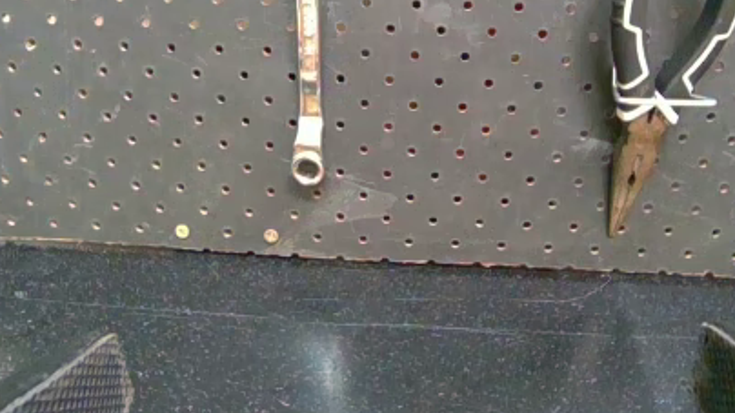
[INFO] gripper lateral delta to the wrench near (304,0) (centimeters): 6 left
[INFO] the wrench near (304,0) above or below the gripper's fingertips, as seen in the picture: above
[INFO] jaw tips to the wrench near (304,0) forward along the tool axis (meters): 0.22
